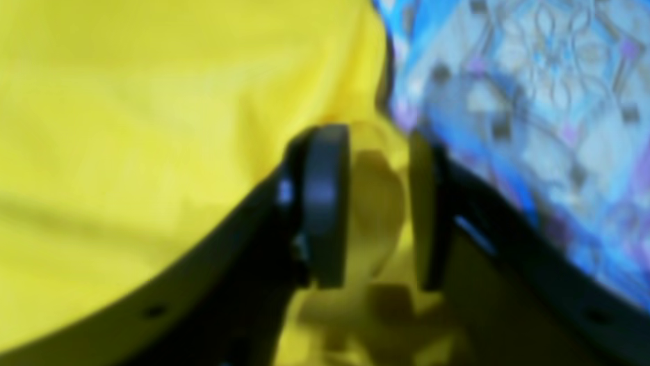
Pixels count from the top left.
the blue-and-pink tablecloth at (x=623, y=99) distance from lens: 13.9 centimeters
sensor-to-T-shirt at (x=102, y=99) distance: 16.2 centimeters
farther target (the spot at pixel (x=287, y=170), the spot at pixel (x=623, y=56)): the spot at pixel (x=623, y=56)
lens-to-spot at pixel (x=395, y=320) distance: 12.4 centimeters
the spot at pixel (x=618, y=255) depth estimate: 13.0 centimeters
